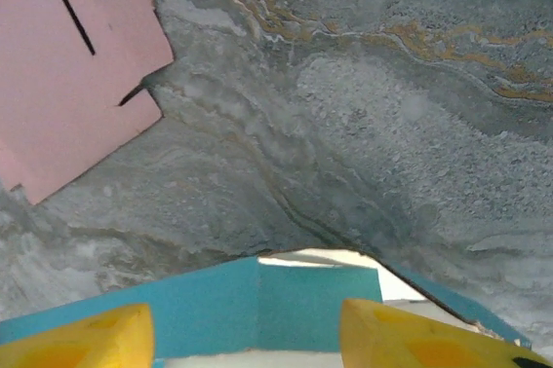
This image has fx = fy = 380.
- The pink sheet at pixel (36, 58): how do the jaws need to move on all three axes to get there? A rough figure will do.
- 176 mm to the left; 25 mm up; 267 mm forward
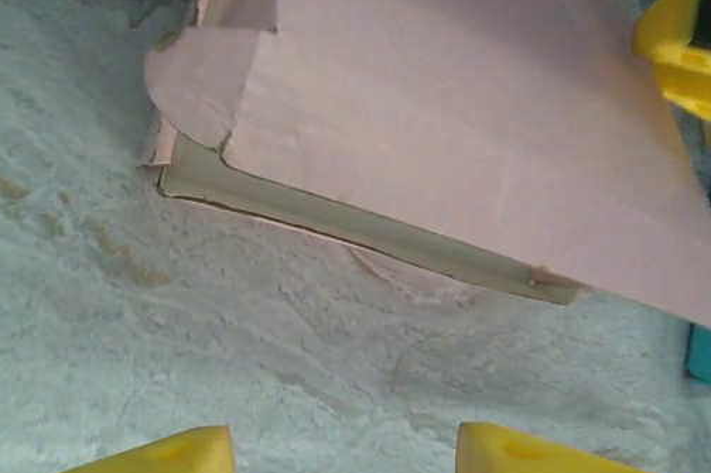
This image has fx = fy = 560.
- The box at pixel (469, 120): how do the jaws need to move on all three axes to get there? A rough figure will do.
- 31 mm to the right; 41 mm up; 69 mm forward
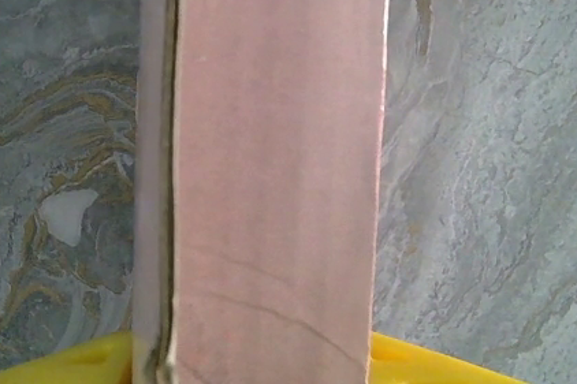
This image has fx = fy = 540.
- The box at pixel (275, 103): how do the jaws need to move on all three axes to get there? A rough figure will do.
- 4 mm to the right; 50 mm up; 9 mm back
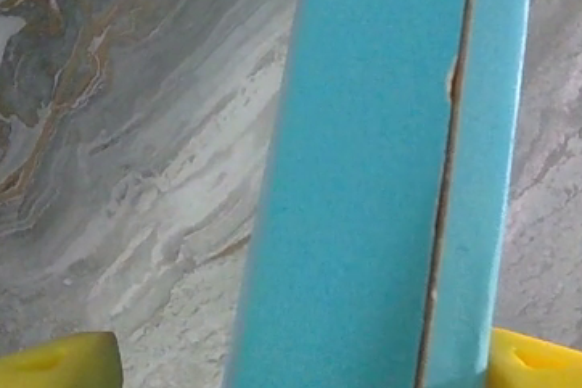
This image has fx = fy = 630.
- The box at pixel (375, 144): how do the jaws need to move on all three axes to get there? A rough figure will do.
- 11 mm to the right; 35 mm up; 4 mm forward
